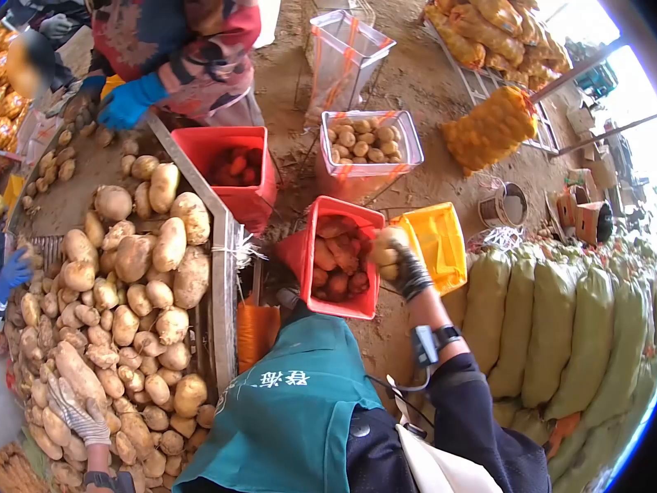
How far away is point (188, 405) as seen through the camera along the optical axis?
14.57 inches

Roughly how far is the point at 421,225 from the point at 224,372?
1054 millimetres

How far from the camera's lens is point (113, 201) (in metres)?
0.375

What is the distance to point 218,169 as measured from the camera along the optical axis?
89.1cm

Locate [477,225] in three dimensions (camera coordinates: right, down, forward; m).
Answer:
(0.993, -0.143, 1.456)

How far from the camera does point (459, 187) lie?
1.402 metres

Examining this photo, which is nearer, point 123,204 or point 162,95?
point 162,95

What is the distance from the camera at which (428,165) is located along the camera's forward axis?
1391mm

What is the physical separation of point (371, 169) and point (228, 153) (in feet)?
1.847

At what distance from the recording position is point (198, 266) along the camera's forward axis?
411 mm

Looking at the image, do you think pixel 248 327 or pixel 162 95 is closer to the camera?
pixel 162 95

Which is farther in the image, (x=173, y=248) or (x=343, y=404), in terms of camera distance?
(x=173, y=248)

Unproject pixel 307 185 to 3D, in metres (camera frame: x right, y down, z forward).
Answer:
(-0.100, -0.306, 1.231)

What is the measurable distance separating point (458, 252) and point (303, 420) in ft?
2.362

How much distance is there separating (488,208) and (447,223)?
0.793 m

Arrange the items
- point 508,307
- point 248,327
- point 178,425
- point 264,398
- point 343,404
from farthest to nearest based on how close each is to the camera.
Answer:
1. point 508,307
2. point 248,327
3. point 178,425
4. point 264,398
5. point 343,404

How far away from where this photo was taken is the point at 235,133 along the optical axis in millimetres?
634

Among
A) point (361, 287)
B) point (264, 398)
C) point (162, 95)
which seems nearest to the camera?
point (264, 398)

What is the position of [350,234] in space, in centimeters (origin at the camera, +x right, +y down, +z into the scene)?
(6.8, -3.6, 79.1)

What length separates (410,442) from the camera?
0.657 ft

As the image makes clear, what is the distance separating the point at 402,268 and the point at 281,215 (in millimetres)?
865

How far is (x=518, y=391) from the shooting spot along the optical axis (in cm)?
78.8

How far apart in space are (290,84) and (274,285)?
1207mm
